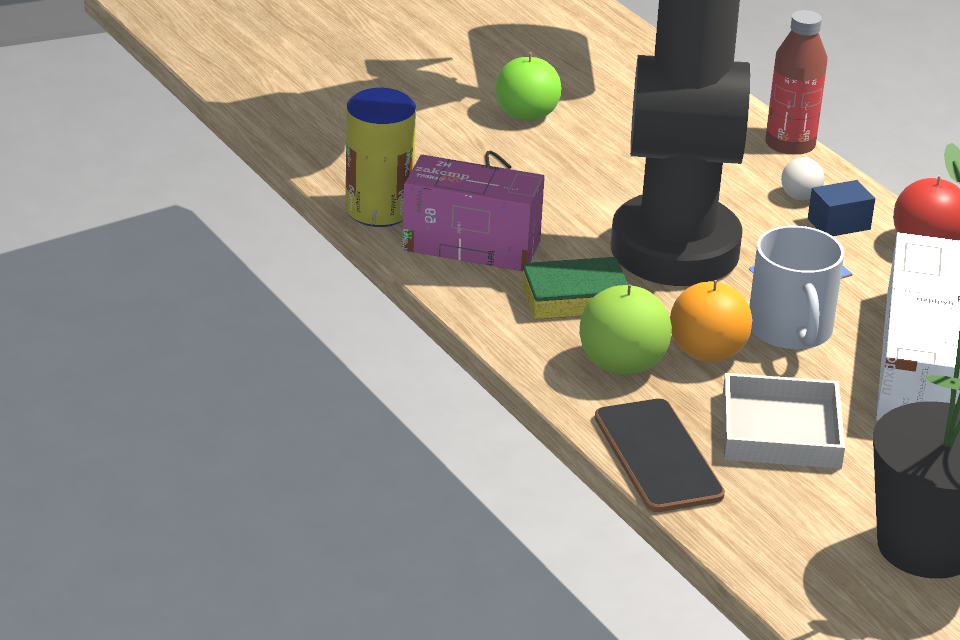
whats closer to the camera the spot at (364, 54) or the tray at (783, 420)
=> That would be the tray at (783, 420).
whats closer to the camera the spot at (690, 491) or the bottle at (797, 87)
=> That would be the spot at (690, 491).
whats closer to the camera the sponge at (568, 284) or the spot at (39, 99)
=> That would be the sponge at (568, 284).
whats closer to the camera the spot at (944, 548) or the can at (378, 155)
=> That would be the spot at (944, 548).
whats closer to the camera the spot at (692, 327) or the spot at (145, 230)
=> That would be the spot at (692, 327).
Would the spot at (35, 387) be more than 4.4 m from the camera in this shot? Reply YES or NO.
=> NO
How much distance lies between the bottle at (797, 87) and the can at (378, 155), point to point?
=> Best guess: 0.45 m.
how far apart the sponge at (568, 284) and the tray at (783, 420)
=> Approximately 0.25 m.
